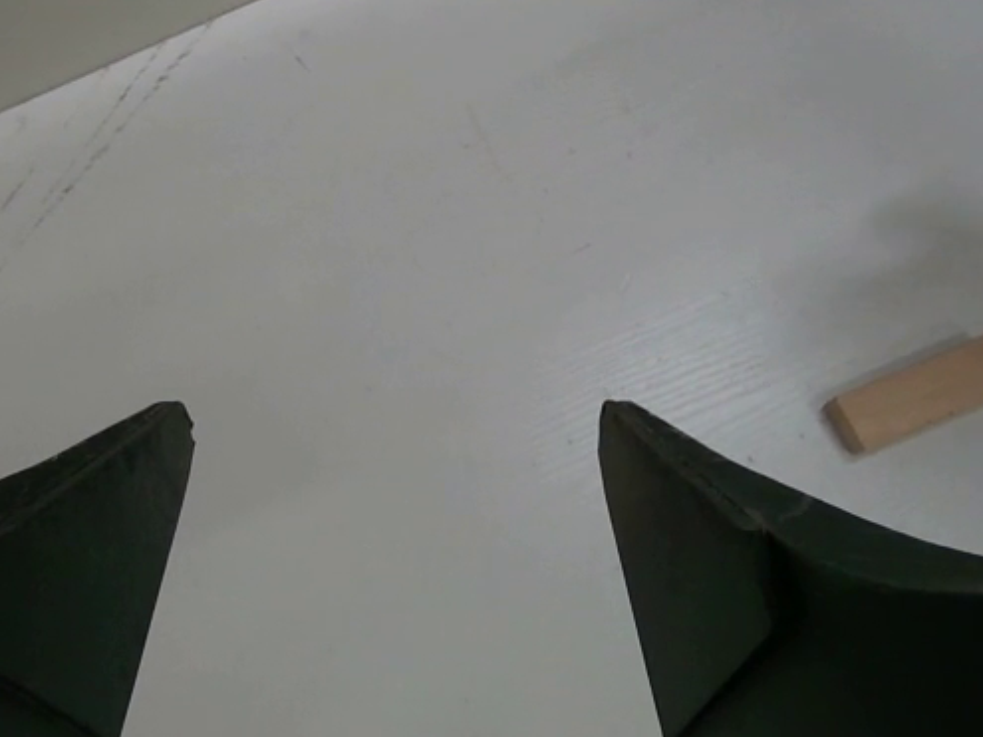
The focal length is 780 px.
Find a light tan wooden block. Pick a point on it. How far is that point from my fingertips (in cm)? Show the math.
Where the fingertips would meet: at (388, 419), depth ≈ 14.9 cm
Light tan wooden block: at (972, 374), depth ≈ 38.8 cm
Ahead = object depth - fingertip depth = 38.8 - 14.9 = 23.9 cm
Right of the fingertips ≈ 28.5 cm
Down from the fingertips ≈ 0.4 cm
Total distance = √(ahead² + right² + down²) = √(23.9² + 28.5² + 0.4²) = 37.2 cm
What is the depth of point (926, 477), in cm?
38.6
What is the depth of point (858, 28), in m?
0.477
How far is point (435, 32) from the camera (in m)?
0.515
